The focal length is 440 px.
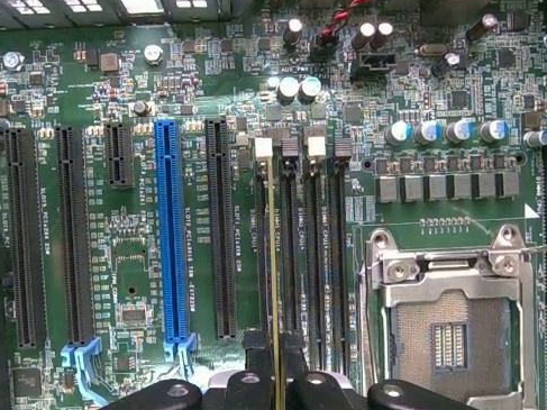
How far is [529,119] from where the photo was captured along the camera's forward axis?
19.6cm

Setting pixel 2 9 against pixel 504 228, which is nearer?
pixel 2 9

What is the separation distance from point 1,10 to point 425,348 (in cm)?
21.9

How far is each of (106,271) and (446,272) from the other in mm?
145

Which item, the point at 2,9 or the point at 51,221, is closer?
the point at 2,9

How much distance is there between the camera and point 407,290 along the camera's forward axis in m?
0.189

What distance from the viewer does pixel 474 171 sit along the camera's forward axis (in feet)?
0.638

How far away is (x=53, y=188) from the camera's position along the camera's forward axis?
18.2 cm

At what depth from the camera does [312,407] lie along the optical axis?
95 mm

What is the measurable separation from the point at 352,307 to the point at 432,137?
0.259 feet

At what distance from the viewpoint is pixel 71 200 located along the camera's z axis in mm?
180

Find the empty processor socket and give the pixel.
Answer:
(449, 327)

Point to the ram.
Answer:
(275,293)

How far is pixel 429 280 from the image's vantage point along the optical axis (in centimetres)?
18.9

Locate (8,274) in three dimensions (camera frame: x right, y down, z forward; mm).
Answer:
(-109, 29, 175)

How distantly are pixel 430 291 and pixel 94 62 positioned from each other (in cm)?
17.2

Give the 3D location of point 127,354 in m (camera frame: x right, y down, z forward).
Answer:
(-0.063, 0.064, 0.186)

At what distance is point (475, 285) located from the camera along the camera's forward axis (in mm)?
191
